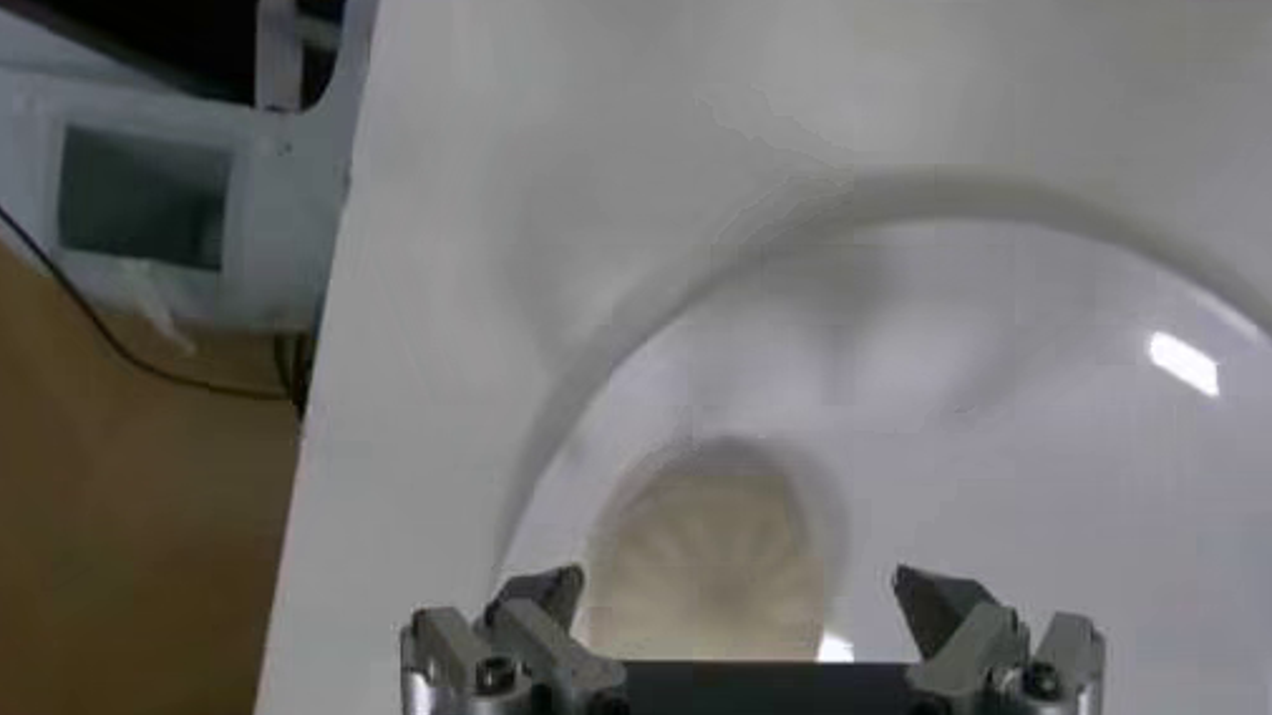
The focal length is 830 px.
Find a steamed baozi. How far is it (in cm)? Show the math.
Position in the image: (711, 547)
Edge pixels: (588, 548), (824, 548)
Span in pixels = 824 - 588 = 236 px
Real span ~ 8.4 cm
Distance from the camera = focal length * real span / span in pixels = 830 * 8.4 / 236 = 29.5 cm
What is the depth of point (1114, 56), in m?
0.307
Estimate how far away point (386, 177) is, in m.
0.306
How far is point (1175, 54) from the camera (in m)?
0.307
